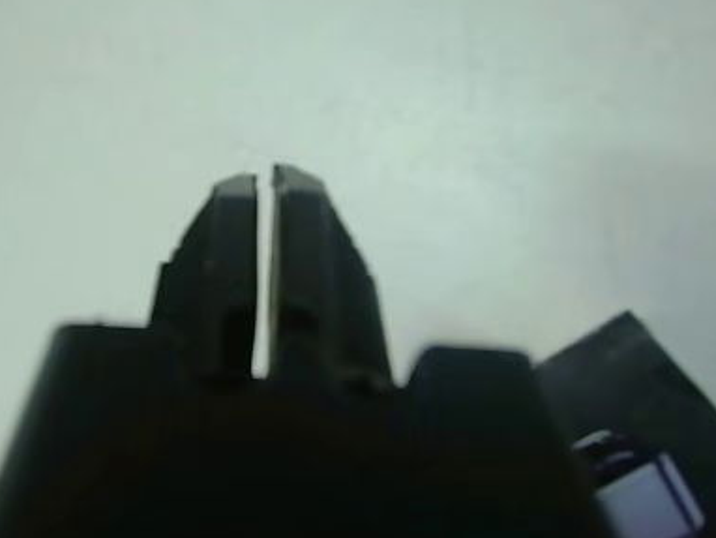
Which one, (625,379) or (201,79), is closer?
(625,379)

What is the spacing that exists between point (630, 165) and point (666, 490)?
0.250 feet

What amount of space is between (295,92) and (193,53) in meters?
0.064

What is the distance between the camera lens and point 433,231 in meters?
0.169

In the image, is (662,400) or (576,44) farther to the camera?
(576,44)

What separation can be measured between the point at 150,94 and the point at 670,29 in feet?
0.636

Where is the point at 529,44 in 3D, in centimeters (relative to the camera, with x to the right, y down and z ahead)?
(4.8, -6.5, 16.6)

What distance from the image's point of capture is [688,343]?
0.139 m

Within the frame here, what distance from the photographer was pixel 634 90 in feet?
0.500

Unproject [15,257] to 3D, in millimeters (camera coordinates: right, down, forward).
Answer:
(-179, -5, 266)

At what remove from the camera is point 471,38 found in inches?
6.86

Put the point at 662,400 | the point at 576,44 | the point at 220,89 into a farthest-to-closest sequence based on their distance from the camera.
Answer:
the point at 220,89
the point at 576,44
the point at 662,400

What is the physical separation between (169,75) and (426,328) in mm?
162

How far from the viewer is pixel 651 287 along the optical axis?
0.472ft

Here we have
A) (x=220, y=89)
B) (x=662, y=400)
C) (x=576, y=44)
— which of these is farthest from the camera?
(x=220, y=89)

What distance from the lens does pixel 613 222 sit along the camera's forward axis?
0.150 metres

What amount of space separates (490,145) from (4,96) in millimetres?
295

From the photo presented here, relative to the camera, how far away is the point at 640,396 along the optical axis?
117mm

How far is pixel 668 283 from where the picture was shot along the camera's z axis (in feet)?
0.469

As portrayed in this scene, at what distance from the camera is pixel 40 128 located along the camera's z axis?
0.277 metres

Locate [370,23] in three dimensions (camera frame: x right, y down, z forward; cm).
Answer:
(0.4, -8.6, 19.2)

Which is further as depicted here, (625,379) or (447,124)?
(447,124)
